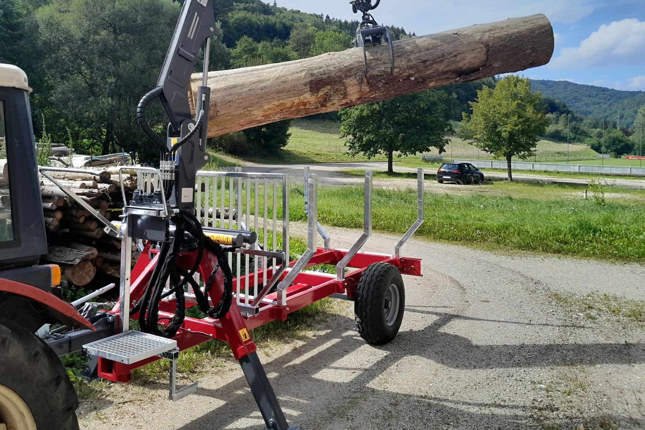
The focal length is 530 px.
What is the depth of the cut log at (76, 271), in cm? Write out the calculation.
Edges: (61, 272), (95, 272)
Real size ~ 38.8 cm
Size in the image = 95 - 61 = 34 px
Distance from the camera = focal length * real size / size in the image = 530 * 38.8 / 34 = 604.8 cm
